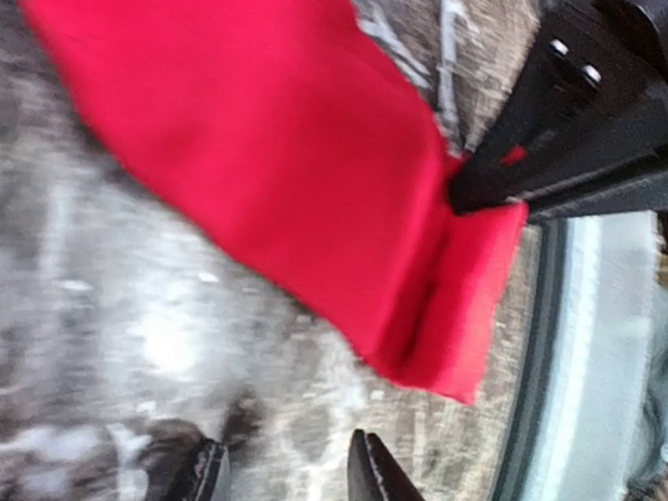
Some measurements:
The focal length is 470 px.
Operator: how far till the fingertips are even with the red fabric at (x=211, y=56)
Use cm.
Robot: about 3.8 cm
Operator: Left or right of the claw is the red fabric?
Robot: left
Operator: Identify whether the end effector should move up or down in the wrist image to point at the red fabric.
Robot: up
